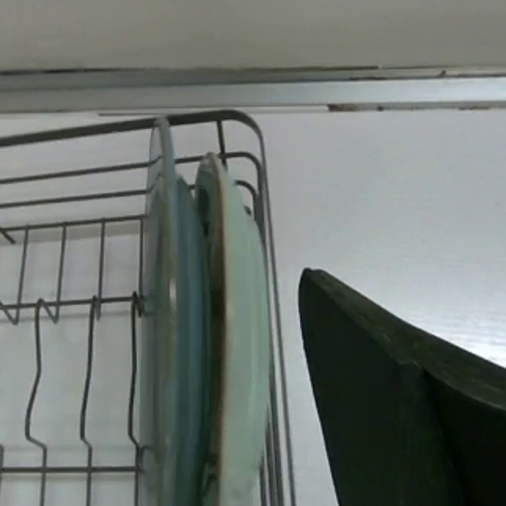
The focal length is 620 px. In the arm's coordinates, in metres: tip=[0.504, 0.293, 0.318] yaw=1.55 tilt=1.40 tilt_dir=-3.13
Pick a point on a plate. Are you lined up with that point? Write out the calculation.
Plate: at (236, 266)
Where the gripper would land if it went straight down: (214, 383)
Gap right in the picture ≈ 0.012 m
Gap up in the picture ≈ 0.042 m
Picture right, in the arm's axes = (cos(yaw), sin(yaw)) = (cos(1.55), sin(1.55)) = (0.021, 1.000)
Picture up, in the arm's axes = (-sin(yaw), cos(yaw)) = (-1.000, 0.021)
Move = gap right · picture right + gap up · picture up = 0.012 · (0.021, 1.000) + 0.042 · (-1.000, 0.021) = (-0.042, 0.013) m
Goal = tip + move = (0.504, 0.293) + (-0.042, 0.013) = (0.462, 0.306) m
Distance to move = √((-0.042)² + 0.013²) = 0.044 m
Lined up (within 0.02 m)? 0.044 ≥ 0.02, so no
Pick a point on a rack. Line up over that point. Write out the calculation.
Rack: at (38, 211)
Where the gripper would land if it went straight down: (214, 383)
Gap right in the picture ≈ -0.166 m
Gap up in the picture ≈ 0.193 m
Picture right, in the arm's axes = (cos(yaw), sin(yaw)) = (cos(1.55), sin(1.55)) = (0.021, 1.000)
Picture up, in the arm's axes = (-sin(yaw), cos(yaw)) = (-1.000, 0.021)
Move = gap right · picture right + gap up · picture up = -0.166 · (0.021, 1.000) + 0.193 · (-1.000, 0.021) = (-0.196, -0.162) m
Goal = tip + move = (0.504, 0.293) + (-0.196, -0.162) = (0.308, 0.131) m
Distance to move = √((-0.196)² + (-0.162)²) = 0.254 m
Lined up already (within 0.02 m)? 0.254 ≥ 0.02, so no
